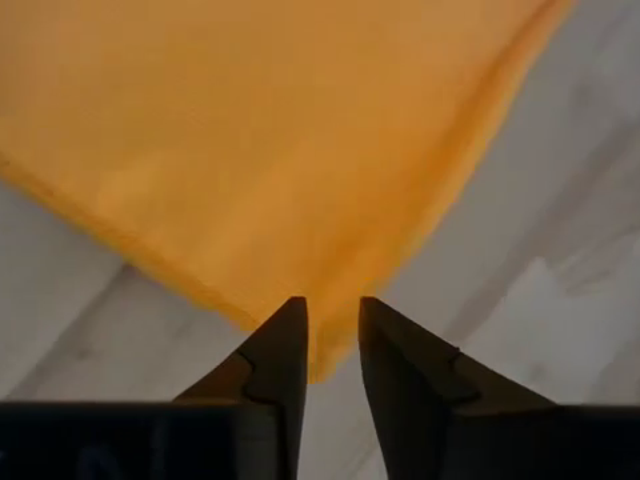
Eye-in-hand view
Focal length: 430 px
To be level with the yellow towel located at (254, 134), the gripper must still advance 6 centimetres.
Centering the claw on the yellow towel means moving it 3 centimetres left and 4 centimetres up.
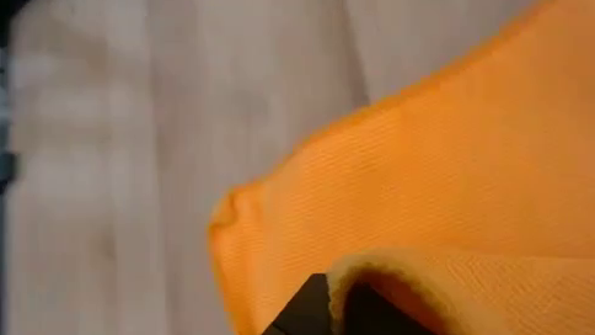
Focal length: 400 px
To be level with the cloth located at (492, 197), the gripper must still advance 3 centimetres.
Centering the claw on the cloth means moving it 6 centimetres right and 2 centimetres up.
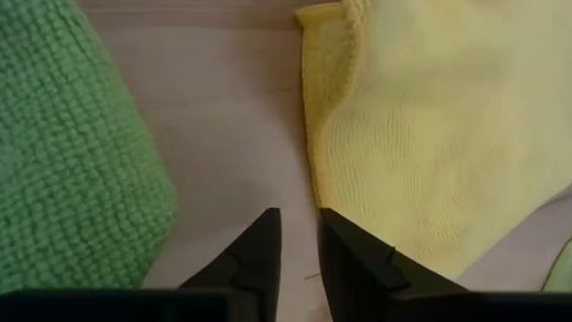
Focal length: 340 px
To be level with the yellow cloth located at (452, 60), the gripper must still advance 6 centimetres.
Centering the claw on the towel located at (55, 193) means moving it 6 centimetres left and 2 centimetres up.
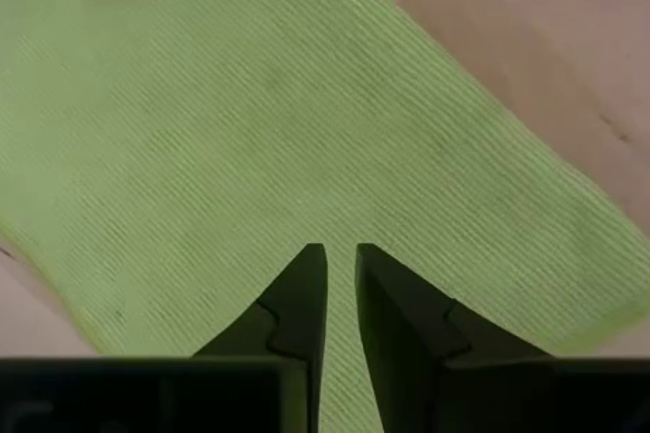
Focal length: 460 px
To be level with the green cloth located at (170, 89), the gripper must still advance 8 centimetres.
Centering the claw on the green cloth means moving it 6 centimetres left and 3 centimetres up.
